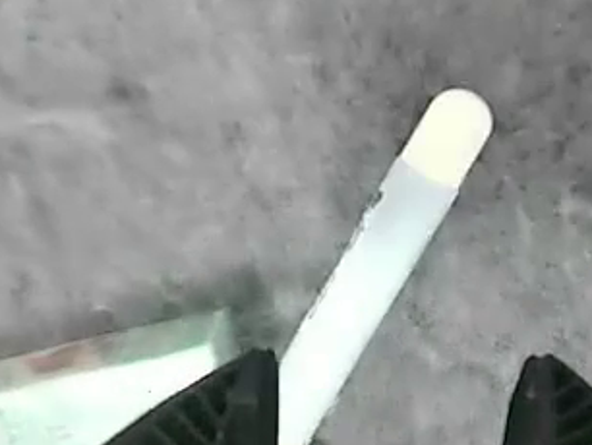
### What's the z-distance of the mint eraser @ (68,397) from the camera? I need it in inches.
6.6in

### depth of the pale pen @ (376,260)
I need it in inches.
6.4in

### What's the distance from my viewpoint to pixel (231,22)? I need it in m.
0.162m

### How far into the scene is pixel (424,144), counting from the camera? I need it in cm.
15.7cm

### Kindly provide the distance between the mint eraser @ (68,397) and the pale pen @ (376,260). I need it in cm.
6.3cm

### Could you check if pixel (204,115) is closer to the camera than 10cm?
No

